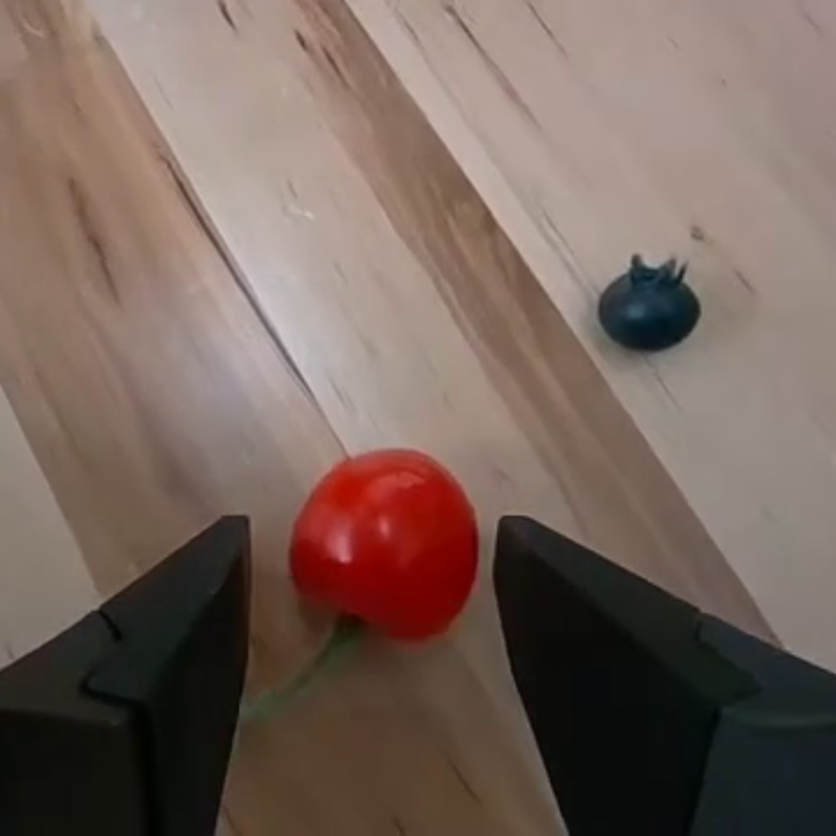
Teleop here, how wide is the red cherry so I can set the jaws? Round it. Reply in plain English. A gripper closing on the red cherry needs an opening of about 1 inch.
